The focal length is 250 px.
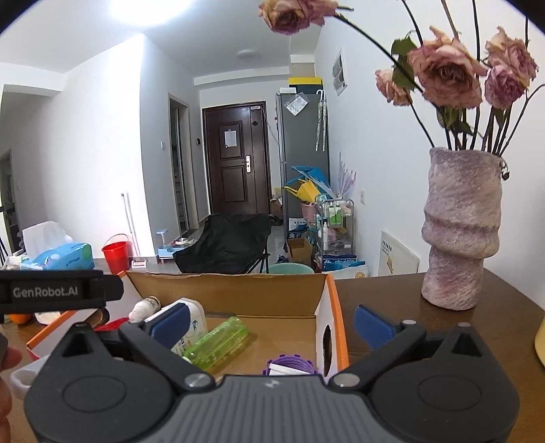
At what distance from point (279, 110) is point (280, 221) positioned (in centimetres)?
161.2

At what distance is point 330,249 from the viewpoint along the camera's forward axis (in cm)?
193.1

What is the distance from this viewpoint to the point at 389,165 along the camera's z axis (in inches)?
45.96

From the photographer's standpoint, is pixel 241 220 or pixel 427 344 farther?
pixel 241 220

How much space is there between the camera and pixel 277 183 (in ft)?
14.818

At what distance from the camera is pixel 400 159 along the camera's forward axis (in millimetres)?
1028

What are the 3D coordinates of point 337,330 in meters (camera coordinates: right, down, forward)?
(0.058, 0.076, 0.218)

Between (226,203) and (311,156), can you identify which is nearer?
(311,156)

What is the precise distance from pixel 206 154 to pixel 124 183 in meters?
2.278

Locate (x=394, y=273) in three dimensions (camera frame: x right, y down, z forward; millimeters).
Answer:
(592, 133, 1137)

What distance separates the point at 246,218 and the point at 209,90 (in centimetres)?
369.8

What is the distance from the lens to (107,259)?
2.386 meters

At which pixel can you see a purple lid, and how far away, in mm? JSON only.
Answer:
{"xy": [290, 365], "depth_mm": 242}

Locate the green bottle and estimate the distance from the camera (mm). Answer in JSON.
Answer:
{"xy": [218, 342], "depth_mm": 276}

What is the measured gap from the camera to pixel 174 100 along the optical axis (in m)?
3.019

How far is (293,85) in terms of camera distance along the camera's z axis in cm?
260.7

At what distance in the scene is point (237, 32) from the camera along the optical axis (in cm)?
229.0

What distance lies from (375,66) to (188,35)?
252.3 cm

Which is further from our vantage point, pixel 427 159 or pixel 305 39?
pixel 305 39
